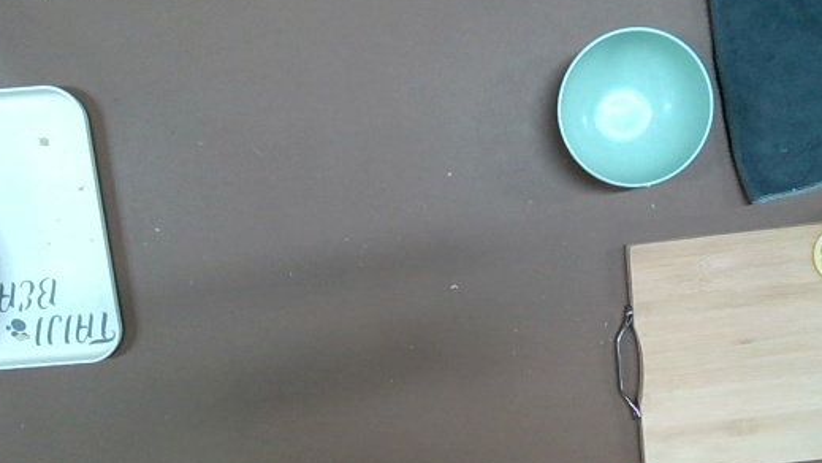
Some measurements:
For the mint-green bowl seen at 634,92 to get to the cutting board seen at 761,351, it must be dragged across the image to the right.
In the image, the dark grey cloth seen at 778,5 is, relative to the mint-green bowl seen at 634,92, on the right.
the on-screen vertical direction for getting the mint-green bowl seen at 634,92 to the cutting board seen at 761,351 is down
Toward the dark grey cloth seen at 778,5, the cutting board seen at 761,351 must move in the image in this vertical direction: up.
